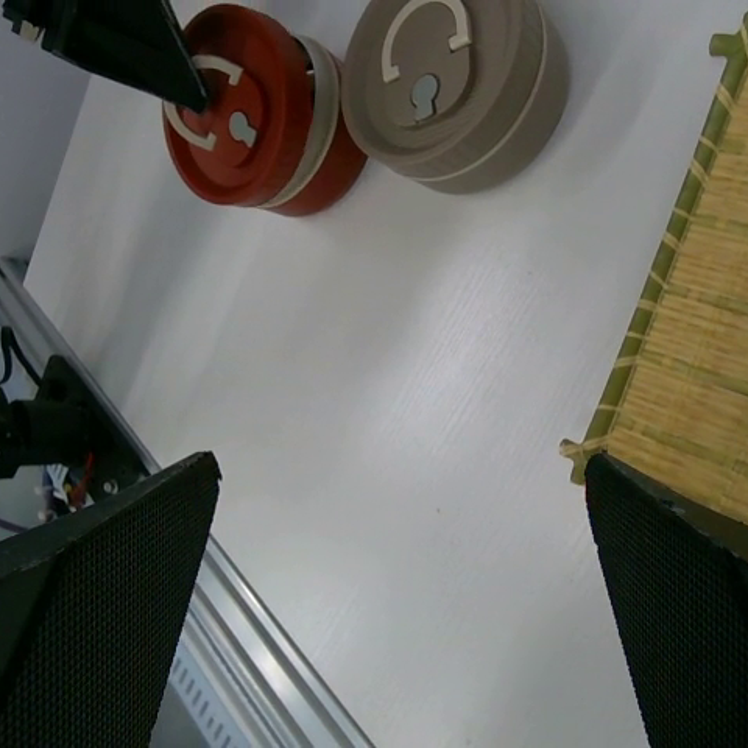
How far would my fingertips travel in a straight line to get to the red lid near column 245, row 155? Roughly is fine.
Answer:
28 centimetres
